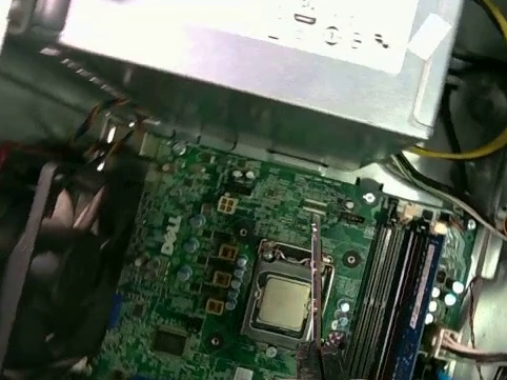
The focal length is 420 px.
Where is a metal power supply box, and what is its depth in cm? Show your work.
Location: (302, 47)
Opposite edges: (56, 53), (449, 53)
Apparent size = 449 − 56 = 393 px
Physical size ≈ 14.0 cm
Depth = focal length × physical size / apparent size = 420 × 14.0 / 393 = 15.0 cm
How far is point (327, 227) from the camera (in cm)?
28.3
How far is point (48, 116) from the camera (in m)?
0.185
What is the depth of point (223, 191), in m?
0.281
